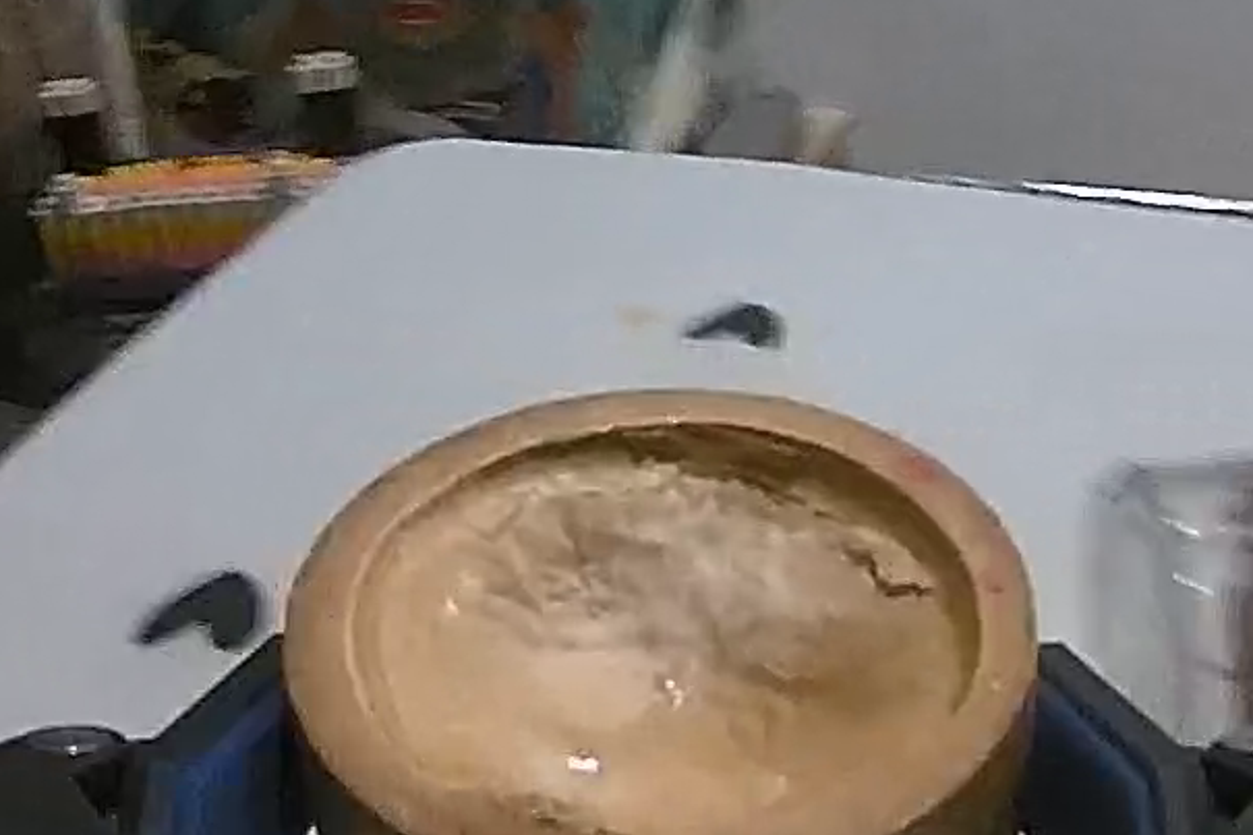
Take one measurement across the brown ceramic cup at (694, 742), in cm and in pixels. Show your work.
Physical span ≈ 5.7 cm
Opposite edges: (307, 742), (1024, 742)
Apparent span = 1024 − 307 = 717 px
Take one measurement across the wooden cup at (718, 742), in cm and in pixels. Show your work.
Physical span ≈ 5.7 cm
Opposite edges: (307, 742), (1024, 742)
Apparent span = 1024 − 307 = 717 px
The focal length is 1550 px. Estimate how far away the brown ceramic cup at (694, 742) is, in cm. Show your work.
Depth = focal length × physical span / apparent span = 1550 × 5.7 / 717 = 12.3 cm
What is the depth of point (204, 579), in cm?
34.5
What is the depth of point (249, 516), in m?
0.367
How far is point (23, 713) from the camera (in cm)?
30.6
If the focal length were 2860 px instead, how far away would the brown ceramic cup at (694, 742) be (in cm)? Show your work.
Depth = focal length × physical span / apparent span = 2860 × 5.7 / 717 = 22.7 cm
